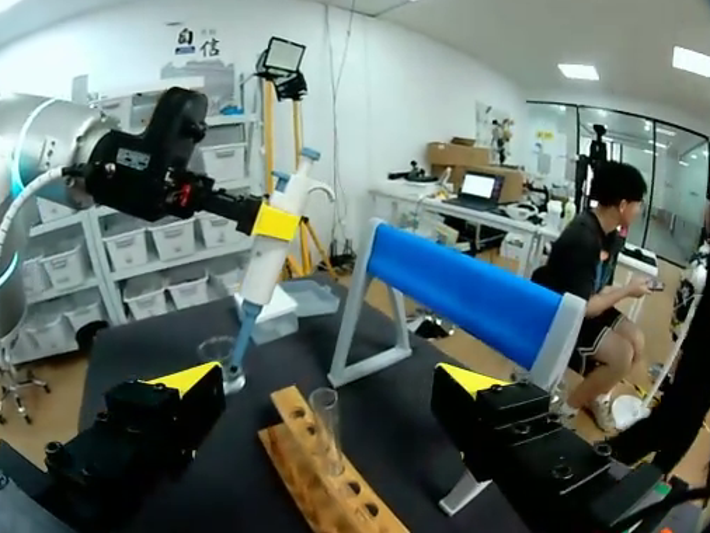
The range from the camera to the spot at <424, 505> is 0.26 m.
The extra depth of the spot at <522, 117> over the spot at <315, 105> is 2.13 m.
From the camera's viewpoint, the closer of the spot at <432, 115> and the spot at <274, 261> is the spot at <274, 261>.
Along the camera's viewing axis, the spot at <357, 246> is 3.05 m out.
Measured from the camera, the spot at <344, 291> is 0.78 m away.
